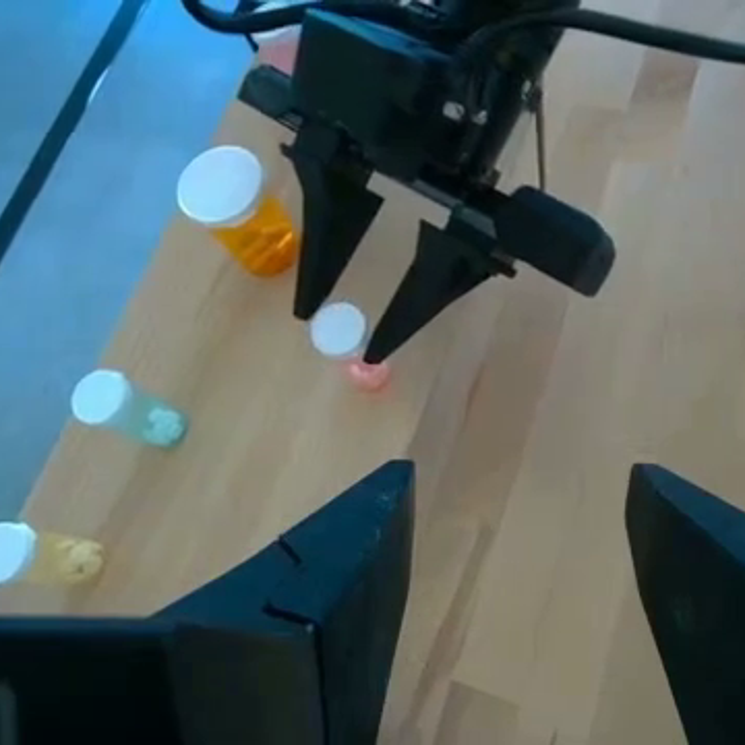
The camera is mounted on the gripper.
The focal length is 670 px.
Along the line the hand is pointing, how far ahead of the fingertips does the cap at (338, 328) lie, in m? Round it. About 0.21 m
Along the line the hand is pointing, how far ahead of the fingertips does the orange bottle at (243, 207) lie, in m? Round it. About 0.25 m
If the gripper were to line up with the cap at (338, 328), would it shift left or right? Left
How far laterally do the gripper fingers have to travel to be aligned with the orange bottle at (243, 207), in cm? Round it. Left 12 cm
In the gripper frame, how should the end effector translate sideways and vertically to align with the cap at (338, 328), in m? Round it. Left 0.07 m / down 0.03 m
